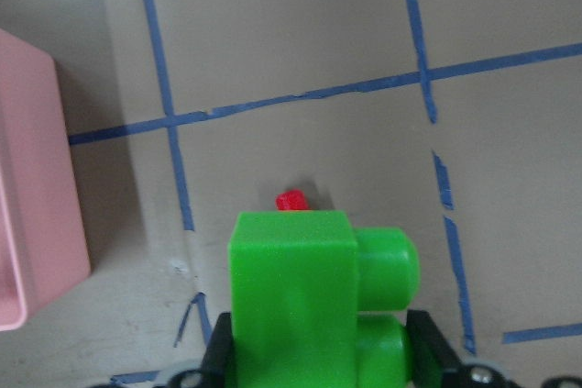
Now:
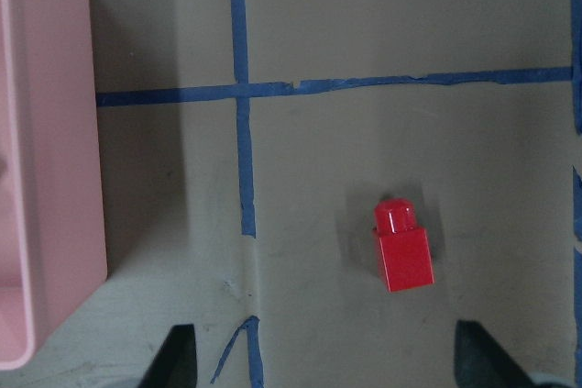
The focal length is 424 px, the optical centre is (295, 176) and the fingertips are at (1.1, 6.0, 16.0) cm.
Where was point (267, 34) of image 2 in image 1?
[183, 77]
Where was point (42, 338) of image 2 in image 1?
[34, 309]
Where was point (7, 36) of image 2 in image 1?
out of view
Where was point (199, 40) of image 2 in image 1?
[135, 88]
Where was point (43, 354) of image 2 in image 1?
[52, 335]
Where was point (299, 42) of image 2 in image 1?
[207, 80]
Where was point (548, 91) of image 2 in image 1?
[402, 92]
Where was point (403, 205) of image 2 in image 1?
[294, 194]
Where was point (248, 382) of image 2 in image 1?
[203, 345]
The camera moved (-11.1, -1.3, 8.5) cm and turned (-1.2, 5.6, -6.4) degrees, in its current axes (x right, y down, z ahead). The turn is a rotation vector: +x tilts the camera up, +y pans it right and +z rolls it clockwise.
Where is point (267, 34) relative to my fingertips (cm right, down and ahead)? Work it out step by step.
Match in image 1: (183, 77)
Lens distortion: small
Without the rotation = (183, 77) rotated by (1.2, -5.6, 6.4) degrees = (150, 50)
Disparity in x = 150 - 267 = -117 px
Pixels from centre = 150 - 295 = -145 px
Depth = (focal length * move right - pixels from centre * move ahead) / disparity = (424 * (-11.1) - (-145) * 8.5) / (-117) = (-4706.4 - (-1232.5)) / (-117) = -3473.9 / (-117) = 29.7 cm
Right of the camera = (x - centre x) * depth / focal length = (267 - 295) * 29.7 / 424 = -2.0 cm
Down from the camera = (y - centre y) * depth / focal length = (34 - 176) * 29.7 / 424 = -9.9 cm
Offset = (right, down, depth) - fingertips = (-2.0, -9.9, 29.7) - (1.1, 6.0, 16.0) = (-3.1, -15.9, 13.7) cm
Is that point where the fingertips would close? no
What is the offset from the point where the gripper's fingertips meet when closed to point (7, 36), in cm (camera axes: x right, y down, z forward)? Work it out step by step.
Match in image 1: out of view, so can't triangulate
Depth by eye: about 20.3 cm
Right of the camera = (x - centre x) * depth / focal length = (7 - 295) * 20.3 / 424 = -13.8 cm
Down from the camera = (y - centre y) * depth / focal length = (36 - 176) * 20.3 / 424 = -6.7 cm
Offset = (right, down, depth) - fingertips = (-13.8, -6.7, 20.3) - (1.1, 6.0, 16.0) = (-14.9, -12.7, 4.3) cm
Is that point where the fingertips would close? no
